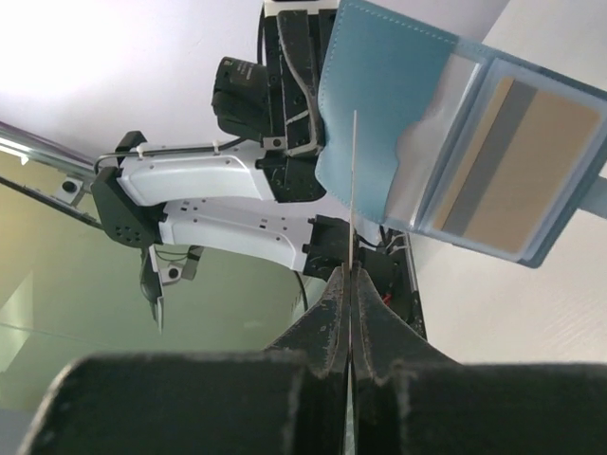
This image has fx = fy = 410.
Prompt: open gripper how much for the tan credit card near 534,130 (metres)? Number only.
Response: 0.047

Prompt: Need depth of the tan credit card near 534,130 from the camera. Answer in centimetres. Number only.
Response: 17.5

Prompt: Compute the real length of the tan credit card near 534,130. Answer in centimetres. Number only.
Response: 7.6

